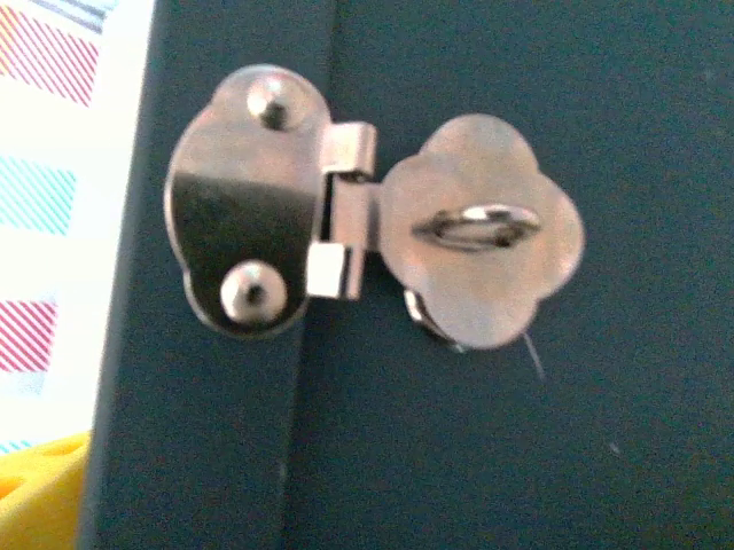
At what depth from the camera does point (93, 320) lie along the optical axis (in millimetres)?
432

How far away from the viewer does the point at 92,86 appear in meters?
0.590

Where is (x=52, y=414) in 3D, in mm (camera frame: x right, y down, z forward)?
(-341, 152, 492)

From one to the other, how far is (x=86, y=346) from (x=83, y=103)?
34.3 cm

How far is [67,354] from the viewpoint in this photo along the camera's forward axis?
0.479 m

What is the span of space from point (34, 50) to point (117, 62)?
153mm

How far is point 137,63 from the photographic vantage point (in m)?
0.440

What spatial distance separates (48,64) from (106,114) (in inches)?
5.96

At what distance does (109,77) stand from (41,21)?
0.150 metres

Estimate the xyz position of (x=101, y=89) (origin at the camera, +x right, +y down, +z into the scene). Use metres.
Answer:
(-0.300, -0.215, 0.515)

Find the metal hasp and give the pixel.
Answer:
(373, 218)

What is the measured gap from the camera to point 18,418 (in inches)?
21.92

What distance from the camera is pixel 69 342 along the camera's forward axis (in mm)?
477

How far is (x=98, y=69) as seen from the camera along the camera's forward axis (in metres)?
0.539

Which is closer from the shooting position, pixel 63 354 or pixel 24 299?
pixel 63 354

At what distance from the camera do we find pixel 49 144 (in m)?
0.561
